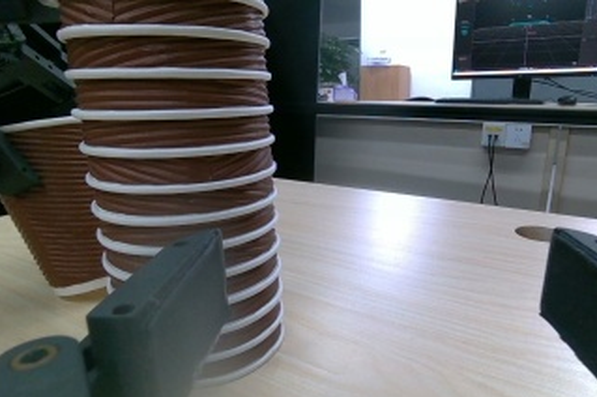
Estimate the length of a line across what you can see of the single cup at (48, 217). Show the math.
True size: about 11.1 cm
Edges: (32, 122), (61, 294)
Apparent size = sqrt((61 - 32)^2 + (294 - 122)^2) = 174 px
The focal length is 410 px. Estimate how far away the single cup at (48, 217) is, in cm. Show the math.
Distance = focal length * true size / apparent size = 410 * 11.1 / 174 = 26.2 cm
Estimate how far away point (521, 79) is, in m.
1.821
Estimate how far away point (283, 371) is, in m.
0.209
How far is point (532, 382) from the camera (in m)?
0.199
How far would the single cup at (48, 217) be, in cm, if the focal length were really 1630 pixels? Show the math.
Distance = focal length * true size / apparent size = 1630 * 11.1 / 174 = 104.0 cm
